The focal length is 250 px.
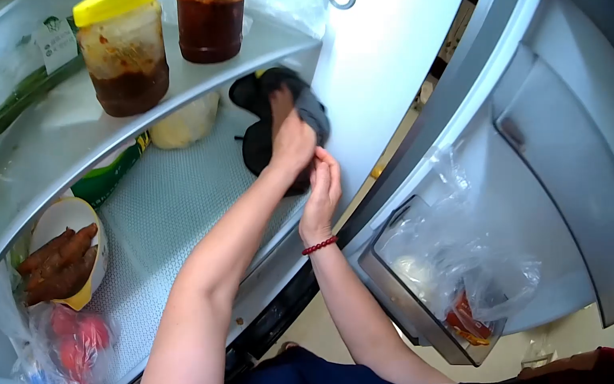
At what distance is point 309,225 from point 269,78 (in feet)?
0.80

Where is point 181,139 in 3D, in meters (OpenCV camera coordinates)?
(-0.245, -0.102, 0.433)

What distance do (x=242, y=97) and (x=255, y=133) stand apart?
0.08 metres

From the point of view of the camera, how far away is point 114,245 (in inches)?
12.81

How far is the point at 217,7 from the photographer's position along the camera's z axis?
0.555 feet

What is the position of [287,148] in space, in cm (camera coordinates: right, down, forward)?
(-2.8, -6.5, 36.6)

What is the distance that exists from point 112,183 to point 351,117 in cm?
43.1

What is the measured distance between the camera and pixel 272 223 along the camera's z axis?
1.386 feet

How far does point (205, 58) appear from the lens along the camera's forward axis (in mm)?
215

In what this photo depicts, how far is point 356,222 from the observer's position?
53.3 cm

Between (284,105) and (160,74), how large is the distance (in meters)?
0.25

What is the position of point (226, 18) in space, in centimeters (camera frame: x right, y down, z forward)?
(-7.6, -16.9, 18.9)

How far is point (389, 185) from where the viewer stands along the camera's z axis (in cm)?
40.3

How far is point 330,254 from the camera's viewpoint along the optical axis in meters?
0.36

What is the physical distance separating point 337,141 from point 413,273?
25.1 cm

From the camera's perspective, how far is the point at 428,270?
29.8 centimetres

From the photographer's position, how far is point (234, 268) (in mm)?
277
